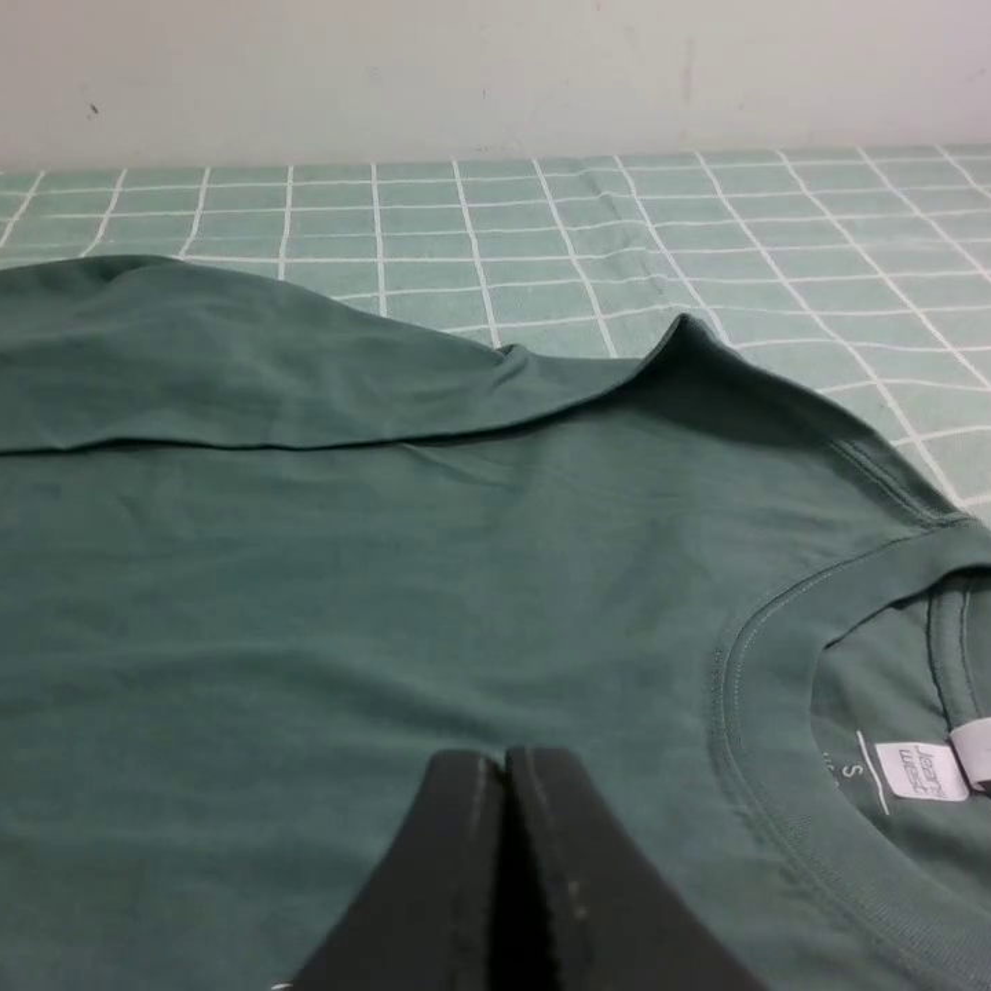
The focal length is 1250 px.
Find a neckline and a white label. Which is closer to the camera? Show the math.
Neckline: pixel (935, 933), depth ≈ 27.8 cm
White label: pixel (922, 772), depth ≈ 31.8 cm
Depths: 27.8 < 31.8
Closer: neckline
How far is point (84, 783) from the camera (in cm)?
32.1
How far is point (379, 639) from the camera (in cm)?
36.7
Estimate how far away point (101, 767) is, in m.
0.325
